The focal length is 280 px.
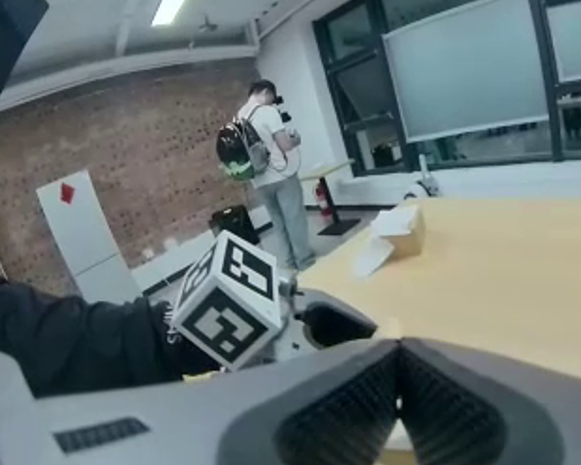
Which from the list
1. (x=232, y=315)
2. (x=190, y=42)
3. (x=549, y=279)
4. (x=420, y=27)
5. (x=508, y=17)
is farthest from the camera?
(x=190, y=42)

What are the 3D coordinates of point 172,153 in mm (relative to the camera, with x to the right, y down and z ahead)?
(-1510, -933, 3620)

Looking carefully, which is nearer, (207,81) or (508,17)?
(508,17)

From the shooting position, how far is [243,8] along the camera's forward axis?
9.998 ft

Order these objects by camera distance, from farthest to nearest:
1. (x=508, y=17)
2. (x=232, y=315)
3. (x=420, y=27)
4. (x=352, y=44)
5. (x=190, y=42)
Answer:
(x=190, y=42)
(x=352, y=44)
(x=420, y=27)
(x=508, y=17)
(x=232, y=315)

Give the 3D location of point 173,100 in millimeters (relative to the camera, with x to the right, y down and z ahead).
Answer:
(-1560, -1589, 3543)

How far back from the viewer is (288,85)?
12.054ft

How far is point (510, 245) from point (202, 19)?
4028 millimetres

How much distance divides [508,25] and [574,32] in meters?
0.59

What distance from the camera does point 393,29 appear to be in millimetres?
2481

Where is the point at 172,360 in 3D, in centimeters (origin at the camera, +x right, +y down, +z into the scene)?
(-11.1, 11.4, 26.3)

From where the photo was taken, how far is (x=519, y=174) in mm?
1948

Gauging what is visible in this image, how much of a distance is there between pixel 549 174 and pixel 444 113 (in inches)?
49.19

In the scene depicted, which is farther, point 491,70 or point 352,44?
point 352,44

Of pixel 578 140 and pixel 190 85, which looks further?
pixel 190 85

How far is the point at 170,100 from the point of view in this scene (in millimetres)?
3515

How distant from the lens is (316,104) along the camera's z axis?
343.2 centimetres

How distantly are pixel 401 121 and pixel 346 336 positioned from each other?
10.270ft

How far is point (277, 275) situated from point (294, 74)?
3.83 metres

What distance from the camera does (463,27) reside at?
73.99 inches

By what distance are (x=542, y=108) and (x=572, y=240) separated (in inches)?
86.46

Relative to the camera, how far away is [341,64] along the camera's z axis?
319.5cm

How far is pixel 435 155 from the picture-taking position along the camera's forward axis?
280.7 cm
